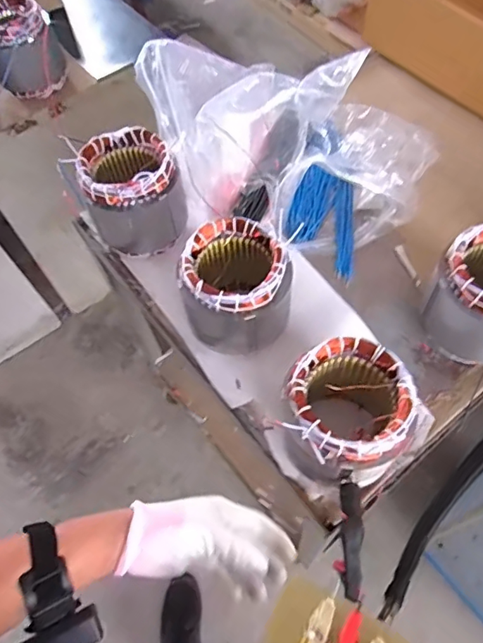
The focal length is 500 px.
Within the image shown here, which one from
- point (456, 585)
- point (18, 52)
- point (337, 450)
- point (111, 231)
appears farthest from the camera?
point (456, 585)

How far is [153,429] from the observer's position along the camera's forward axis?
160.7 cm

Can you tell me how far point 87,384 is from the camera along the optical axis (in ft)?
5.576

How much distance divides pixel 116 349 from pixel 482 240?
4.299ft

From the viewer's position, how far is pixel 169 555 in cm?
45.4

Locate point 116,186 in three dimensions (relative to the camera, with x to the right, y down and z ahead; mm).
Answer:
(-184, -199, 746)

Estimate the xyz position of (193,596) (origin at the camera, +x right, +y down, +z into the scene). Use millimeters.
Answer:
(-123, 713, 1318)

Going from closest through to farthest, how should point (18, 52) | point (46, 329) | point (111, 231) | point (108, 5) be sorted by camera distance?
point (111, 231) → point (18, 52) → point (108, 5) → point (46, 329)

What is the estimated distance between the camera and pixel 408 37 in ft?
3.485

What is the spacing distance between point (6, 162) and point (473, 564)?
1520 mm

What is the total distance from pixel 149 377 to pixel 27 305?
473mm

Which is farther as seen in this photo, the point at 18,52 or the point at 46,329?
the point at 46,329

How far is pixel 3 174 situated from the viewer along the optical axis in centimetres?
127.4

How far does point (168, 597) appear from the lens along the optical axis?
4.446 feet

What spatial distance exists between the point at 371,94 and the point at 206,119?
56.5 cm

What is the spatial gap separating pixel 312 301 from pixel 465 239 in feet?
0.779

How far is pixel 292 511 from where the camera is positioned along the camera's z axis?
1242 millimetres

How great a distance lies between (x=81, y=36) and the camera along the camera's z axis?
146.9 cm

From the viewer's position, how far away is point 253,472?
4.325ft

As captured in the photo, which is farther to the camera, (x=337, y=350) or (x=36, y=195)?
(x=36, y=195)

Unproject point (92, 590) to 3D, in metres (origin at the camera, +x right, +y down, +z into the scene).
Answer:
(-0.411, 0.748, 1.421)

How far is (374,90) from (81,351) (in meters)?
1.237

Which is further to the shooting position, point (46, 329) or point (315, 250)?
point (46, 329)
